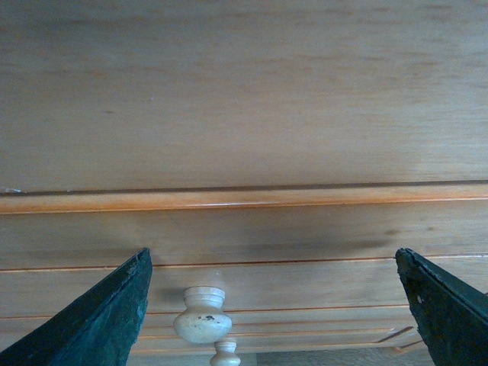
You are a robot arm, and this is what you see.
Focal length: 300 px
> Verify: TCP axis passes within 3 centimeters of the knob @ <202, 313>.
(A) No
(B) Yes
(A) No
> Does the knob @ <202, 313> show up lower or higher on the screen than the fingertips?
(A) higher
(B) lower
(B) lower
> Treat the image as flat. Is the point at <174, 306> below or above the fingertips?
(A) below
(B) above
(A) below
